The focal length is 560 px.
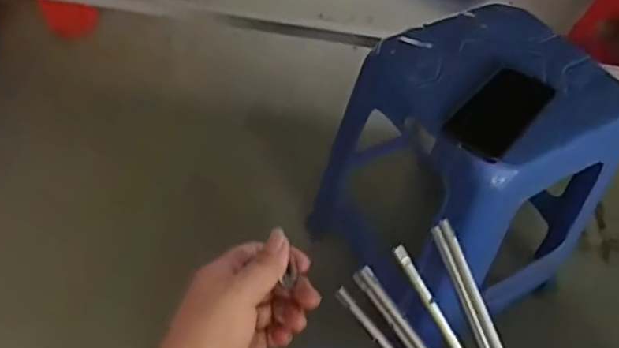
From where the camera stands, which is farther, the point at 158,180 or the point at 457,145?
the point at 158,180

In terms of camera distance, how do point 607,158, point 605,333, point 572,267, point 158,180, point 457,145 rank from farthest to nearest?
point 158,180 > point 605,333 > point 572,267 > point 607,158 > point 457,145

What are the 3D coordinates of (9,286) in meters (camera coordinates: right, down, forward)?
(-0.757, 0.282, 1.405)

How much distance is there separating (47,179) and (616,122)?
4.241 ft

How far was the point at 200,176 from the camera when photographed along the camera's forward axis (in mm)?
1641

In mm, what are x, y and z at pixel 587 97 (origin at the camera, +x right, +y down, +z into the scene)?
(360, -99, 723)

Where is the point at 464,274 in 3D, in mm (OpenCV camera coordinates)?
(104, 67, 374)

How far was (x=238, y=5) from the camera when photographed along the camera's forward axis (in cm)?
166.3

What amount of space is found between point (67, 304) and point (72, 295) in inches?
1.01

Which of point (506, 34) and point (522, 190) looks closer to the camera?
point (522, 190)

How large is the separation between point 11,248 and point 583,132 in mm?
1320

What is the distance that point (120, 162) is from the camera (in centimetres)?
153.3

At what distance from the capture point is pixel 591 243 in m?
1.08

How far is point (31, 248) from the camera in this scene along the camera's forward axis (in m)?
1.43

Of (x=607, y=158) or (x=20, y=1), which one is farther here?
(x=20, y=1)

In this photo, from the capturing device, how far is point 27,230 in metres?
1.42

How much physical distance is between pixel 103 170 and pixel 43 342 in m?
0.47

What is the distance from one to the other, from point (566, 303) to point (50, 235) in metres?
1.24

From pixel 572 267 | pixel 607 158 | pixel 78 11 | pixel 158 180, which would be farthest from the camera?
pixel 158 180

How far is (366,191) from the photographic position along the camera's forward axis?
958mm

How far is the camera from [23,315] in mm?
1424

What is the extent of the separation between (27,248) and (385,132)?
0.99 meters

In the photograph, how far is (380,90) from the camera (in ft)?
2.49
